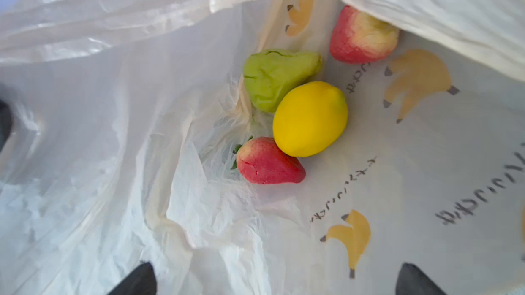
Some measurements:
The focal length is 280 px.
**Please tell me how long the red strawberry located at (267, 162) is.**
Judging from the image, the red strawberry located at (267, 162) is about 2.6 inches long.

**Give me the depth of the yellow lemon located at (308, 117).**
In this image, the depth of the yellow lemon located at (308, 117) is roughly 10.3 inches.

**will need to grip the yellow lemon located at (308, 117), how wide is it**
Edge to edge, the yellow lemon located at (308, 117) spans 2.9 inches.

